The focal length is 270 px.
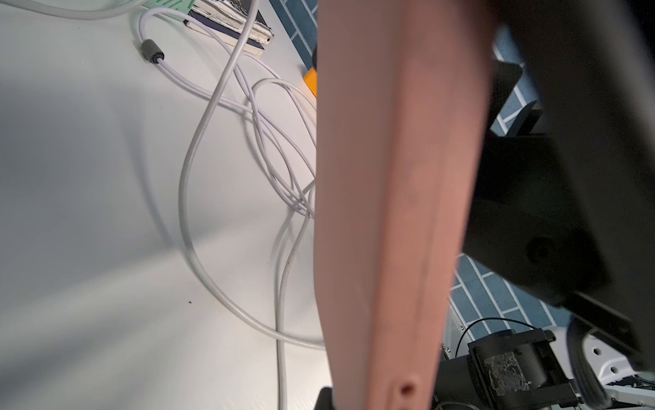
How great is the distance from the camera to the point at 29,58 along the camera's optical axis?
17.2 cm

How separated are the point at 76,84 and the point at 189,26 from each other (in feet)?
0.53

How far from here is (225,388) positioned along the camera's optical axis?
156 mm

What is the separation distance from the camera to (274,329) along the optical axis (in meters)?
0.20

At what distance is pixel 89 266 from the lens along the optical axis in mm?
140

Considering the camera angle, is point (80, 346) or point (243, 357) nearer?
point (80, 346)

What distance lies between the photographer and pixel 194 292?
0.17m

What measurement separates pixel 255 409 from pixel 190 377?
4.7cm

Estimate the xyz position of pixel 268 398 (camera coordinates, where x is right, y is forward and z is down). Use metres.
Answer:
(-0.040, 0.172, 0.122)

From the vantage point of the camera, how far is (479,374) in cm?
28.4

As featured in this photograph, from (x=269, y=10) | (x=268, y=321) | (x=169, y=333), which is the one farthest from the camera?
(x=269, y=10)

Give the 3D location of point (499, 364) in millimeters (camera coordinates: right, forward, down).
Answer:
(189, 269, 163)

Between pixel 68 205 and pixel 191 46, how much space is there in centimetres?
21.0

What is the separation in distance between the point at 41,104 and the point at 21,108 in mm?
10

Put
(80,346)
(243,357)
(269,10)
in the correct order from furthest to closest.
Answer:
1. (269,10)
2. (243,357)
3. (80,346)

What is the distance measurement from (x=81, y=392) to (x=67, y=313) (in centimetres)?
3.3

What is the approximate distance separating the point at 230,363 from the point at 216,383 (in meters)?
0.01

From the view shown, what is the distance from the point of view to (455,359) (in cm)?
31.9

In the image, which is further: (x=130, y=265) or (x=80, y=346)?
(x=130, y=265)

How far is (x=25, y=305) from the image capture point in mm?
116

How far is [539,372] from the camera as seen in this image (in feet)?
0.82

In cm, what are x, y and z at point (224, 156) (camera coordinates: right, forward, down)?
(-9.2, 25.6, -3.9)

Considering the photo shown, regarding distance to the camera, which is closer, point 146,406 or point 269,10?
point 146,406
